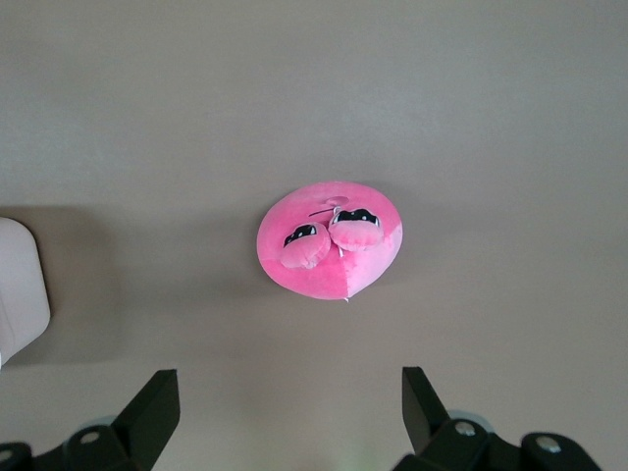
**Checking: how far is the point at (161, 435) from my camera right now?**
13.2 cm

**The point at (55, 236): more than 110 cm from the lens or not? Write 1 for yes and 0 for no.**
0

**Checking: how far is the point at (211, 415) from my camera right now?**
63.4 cm

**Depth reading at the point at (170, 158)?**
55.3 cm

